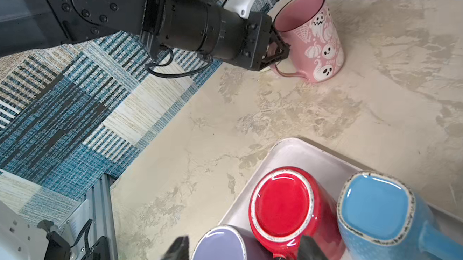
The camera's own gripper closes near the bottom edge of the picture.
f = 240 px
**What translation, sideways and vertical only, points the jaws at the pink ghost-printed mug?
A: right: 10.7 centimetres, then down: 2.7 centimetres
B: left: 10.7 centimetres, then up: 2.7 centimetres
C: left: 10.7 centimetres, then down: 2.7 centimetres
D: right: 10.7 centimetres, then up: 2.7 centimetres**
D: right: 10.7 centimetres, then up: 2.7 centimetres

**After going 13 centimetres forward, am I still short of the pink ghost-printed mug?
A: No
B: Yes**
B: Yes

